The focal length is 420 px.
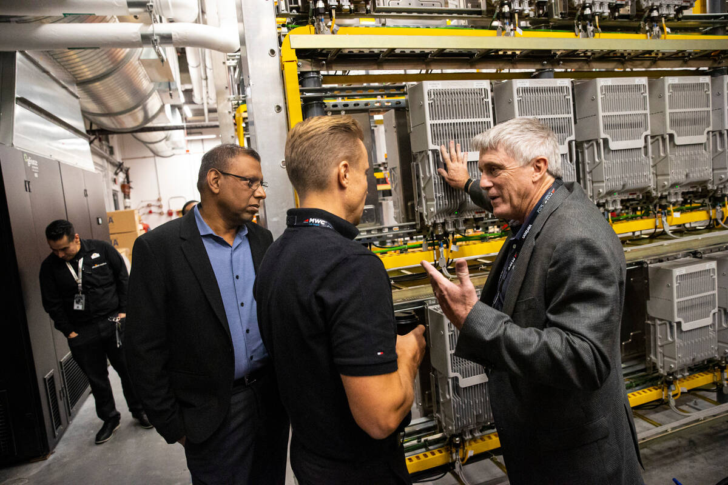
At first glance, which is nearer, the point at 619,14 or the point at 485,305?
the point at 485,305

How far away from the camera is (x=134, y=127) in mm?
7281

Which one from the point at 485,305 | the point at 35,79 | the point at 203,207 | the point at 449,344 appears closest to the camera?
the point at 485,305

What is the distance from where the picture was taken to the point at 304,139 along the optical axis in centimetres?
104

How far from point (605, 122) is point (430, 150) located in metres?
1.08

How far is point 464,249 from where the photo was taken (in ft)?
7.46

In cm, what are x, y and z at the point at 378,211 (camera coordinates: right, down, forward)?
(9, -18, 247)

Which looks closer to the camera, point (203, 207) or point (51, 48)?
point (203, 207)

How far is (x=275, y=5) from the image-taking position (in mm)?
2016

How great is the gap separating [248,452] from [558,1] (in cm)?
285

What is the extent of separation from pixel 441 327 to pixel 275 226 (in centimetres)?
95

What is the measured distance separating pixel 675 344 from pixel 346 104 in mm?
2444

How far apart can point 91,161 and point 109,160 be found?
16.1 feet

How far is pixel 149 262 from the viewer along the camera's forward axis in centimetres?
157

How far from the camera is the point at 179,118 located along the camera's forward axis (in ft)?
34.3

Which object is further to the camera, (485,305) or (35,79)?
(35,79)

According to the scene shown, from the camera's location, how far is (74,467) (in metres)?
3.22

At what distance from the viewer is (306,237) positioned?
100 cm

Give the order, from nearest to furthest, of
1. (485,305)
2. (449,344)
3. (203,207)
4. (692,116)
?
(485,305) → (203,207) → (449,344) → (692,116)

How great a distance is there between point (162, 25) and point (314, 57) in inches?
88.0

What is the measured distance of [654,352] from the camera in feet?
8.81

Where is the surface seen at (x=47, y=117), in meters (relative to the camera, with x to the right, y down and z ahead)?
(-3.23, -1.27, 4.32)

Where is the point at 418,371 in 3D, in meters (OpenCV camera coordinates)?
(0.31, 0.73, 2.40)
